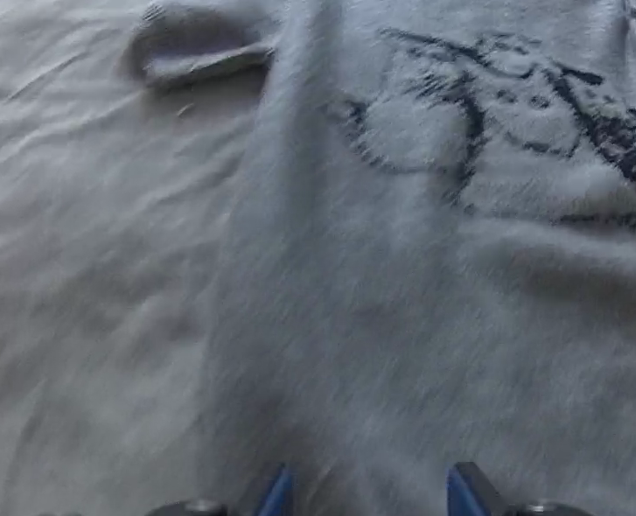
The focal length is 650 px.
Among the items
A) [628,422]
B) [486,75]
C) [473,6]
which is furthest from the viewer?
[473,6]

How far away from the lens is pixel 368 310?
0.839ft

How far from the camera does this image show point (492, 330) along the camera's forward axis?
0.263 meters

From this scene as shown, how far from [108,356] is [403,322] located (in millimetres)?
114

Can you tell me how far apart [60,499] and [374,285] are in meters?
0.146

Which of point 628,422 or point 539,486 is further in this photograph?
point 628,422

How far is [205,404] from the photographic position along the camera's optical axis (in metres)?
0.220

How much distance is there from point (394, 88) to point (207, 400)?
201mm

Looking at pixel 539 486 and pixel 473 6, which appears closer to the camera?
pixel 539 486

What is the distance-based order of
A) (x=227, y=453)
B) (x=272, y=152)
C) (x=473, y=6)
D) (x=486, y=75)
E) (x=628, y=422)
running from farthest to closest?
1. (x=473, y=6)
2. (x=486, y=75)
3. (x=272, y=152)
4. (x=628, y=422)
5. (x=227, y=453)

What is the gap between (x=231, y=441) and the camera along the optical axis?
211 mm

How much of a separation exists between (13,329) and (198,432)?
0.079 metres

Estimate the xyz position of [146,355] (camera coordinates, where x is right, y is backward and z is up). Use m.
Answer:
(-0.062, -0.227, -0.034)

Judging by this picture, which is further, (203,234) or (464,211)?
(464,211)

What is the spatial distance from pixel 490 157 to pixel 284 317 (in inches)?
5.81

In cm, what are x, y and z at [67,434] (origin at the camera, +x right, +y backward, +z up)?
(-8.5, -20.4, -5.7)

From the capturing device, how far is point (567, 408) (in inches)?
9.75

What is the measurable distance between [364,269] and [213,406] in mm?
87

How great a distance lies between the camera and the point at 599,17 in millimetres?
474

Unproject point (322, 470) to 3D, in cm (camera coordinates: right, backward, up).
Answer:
(0.1, -21.0, -7.1)

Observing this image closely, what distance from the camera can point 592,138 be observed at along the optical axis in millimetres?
357

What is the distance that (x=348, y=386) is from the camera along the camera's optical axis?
0.766ft

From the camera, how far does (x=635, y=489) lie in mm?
232
